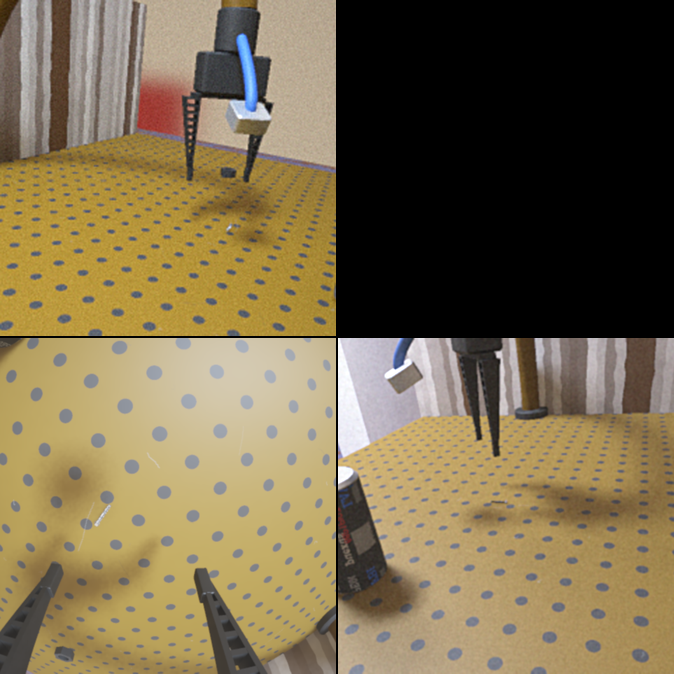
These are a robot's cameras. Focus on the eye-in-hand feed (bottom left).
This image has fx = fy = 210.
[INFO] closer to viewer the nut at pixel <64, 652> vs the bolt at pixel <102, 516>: the bolt
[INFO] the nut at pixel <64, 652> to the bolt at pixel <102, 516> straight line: 28.8 cm
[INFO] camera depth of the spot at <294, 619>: 30.2 cm
